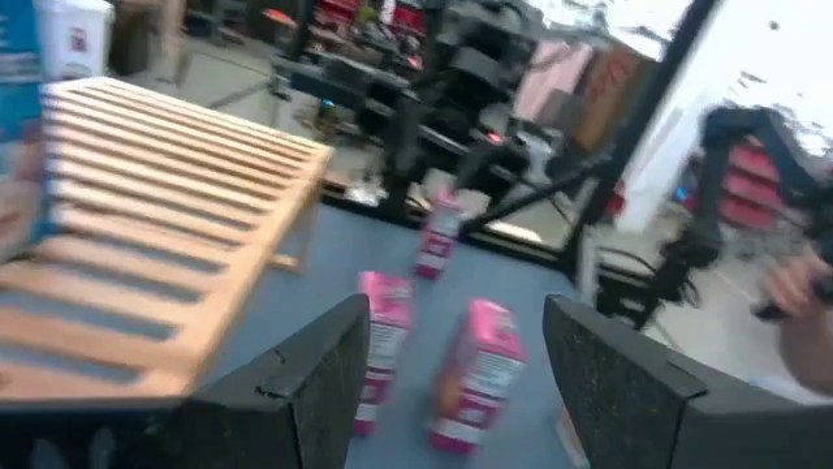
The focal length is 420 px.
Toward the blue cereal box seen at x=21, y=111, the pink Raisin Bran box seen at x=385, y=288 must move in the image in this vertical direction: up.
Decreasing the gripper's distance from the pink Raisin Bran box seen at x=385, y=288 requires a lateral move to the left.
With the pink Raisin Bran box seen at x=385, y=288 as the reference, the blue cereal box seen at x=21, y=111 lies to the left in the picture.
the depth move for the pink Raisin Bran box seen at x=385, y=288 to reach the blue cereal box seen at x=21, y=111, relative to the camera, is closer
